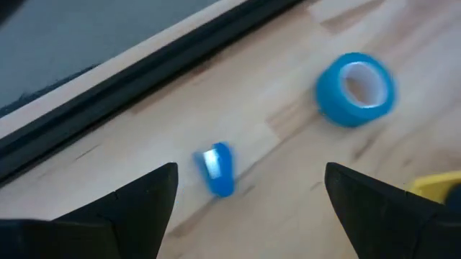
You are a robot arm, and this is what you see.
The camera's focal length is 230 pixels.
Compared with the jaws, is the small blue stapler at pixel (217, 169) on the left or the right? left
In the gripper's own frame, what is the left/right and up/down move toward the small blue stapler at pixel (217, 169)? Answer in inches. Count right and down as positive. [-1, 1]
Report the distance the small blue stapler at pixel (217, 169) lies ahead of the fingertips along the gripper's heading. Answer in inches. 2
